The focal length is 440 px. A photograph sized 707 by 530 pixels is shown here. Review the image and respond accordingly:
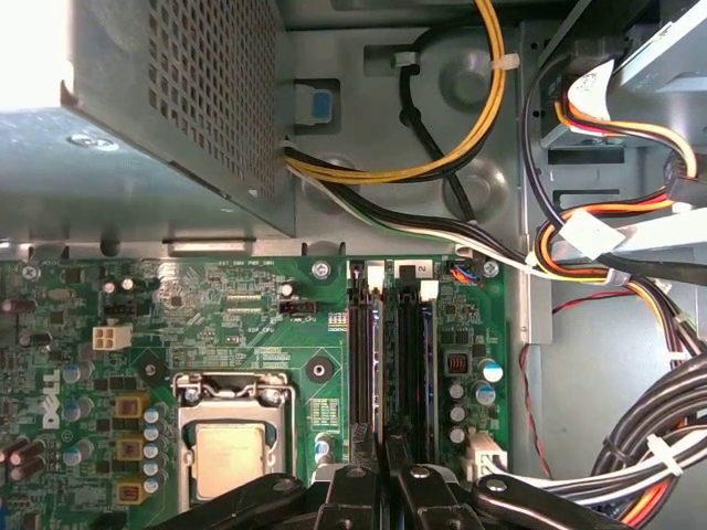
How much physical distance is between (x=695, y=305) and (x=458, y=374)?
115mm

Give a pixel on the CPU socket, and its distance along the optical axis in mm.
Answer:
(230, 447), 185 mm

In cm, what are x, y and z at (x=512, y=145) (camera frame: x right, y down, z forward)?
(7.3, -5.8, 20.0)

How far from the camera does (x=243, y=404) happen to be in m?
0.185

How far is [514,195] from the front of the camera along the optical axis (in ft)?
0.651

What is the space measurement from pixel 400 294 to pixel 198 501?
0.124 metres

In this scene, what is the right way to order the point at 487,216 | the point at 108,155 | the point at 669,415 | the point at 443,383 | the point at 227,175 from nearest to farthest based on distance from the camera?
the point at 108,155
the point at 227,175
the point at 669,415
the point at 443,383
the point at 487,216

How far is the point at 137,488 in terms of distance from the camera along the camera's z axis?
0.620ft

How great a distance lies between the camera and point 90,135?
0.061m

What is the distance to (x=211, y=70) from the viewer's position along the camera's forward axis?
9.9 cm

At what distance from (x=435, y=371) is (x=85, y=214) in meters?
0.132

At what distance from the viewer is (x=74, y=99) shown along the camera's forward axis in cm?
5.3

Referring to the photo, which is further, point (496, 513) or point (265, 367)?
point (265, 367)

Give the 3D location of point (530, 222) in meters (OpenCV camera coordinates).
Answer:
(0.079, -0.021, 0.192)

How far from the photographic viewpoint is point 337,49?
20.6cm

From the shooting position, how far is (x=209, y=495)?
185 millimetres

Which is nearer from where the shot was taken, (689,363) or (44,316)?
(689,363)

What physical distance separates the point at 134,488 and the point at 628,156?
10.30 inches
